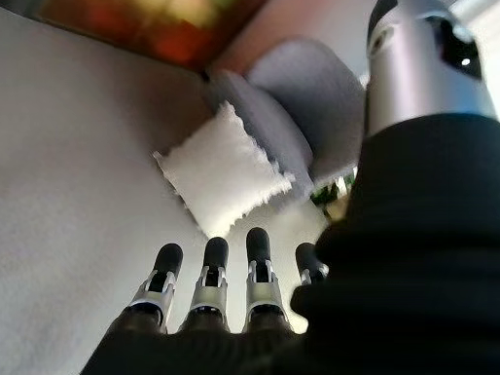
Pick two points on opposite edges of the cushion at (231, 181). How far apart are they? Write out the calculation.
True size ≈ 38.0 cm
Opposite edges: (195, 132), (251, 208)
Size in pixels = √((251 − 195)² + (208 − 132)²) = 94 px
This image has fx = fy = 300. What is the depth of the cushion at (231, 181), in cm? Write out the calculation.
Depth = focal length × true size ÷ size in pixels = 300 × 38.0 ÷ 94 = 121.3 cm
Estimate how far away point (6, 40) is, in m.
1.00
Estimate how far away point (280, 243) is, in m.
1.72
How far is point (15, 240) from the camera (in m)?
0.71
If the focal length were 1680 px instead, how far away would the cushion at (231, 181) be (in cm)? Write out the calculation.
Depth = focal length × true size ÷ size in pixels = 1680 × 38.0 ÷ 94 = 679.1 cm
